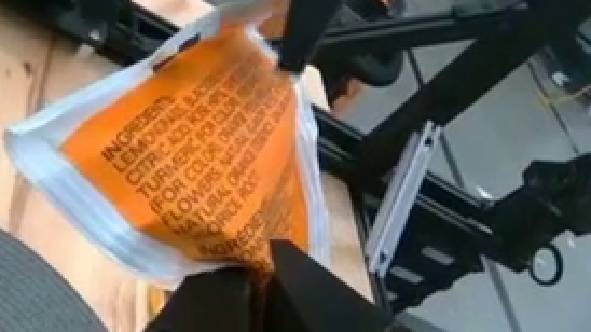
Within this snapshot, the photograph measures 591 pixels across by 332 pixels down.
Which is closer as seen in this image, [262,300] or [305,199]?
[262,300]

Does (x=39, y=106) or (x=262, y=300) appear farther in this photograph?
(x=39, y=106)

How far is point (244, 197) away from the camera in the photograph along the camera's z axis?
101mm

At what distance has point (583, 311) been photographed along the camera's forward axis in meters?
3.198

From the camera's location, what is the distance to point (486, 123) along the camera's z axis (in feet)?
13.138

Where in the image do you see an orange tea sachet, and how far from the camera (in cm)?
(197, 167), 9.6 cm

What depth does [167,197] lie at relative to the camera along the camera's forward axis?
0.090 m

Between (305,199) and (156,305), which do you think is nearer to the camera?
(305,199)

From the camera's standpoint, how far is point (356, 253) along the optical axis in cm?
66.2

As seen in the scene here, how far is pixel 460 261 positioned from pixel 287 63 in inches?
29.75

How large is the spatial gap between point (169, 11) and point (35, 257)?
35.9cm

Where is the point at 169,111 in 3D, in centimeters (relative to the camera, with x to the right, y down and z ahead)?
(-1.8, -0.8, 9.7)

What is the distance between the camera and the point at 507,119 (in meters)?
4.299

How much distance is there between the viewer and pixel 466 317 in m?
2.482

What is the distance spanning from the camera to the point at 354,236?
0.678m

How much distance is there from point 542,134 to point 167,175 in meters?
4.736

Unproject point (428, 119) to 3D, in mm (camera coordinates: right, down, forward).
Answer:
(121, -44, 681)
